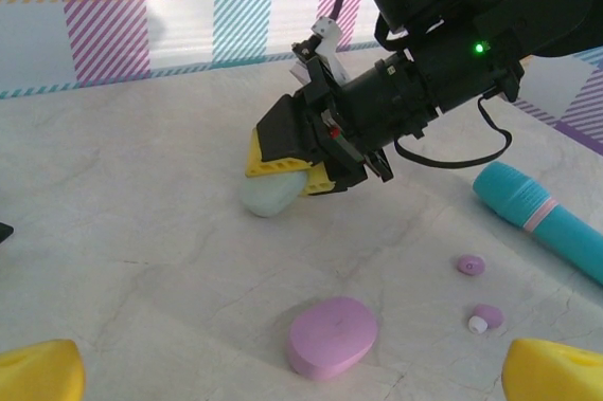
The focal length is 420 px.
To grasp the purple case at x=333, y=334, the gripper must open about 41 millimeters.
The maximum extent of the purple case at x=333, y=334 is roughly 61 millimeters.
Seen from the camera, the mint case at x=271, y=195 lies at a depth of 337 millimeters.
In the real scene, the purple case at x=333, y=334 and the mint case at x=271, y=195 are separated by 128 millimeters, point to point.
The estimated depth of the purple case at x=333, y=334 from the camera is 252 millimeters.
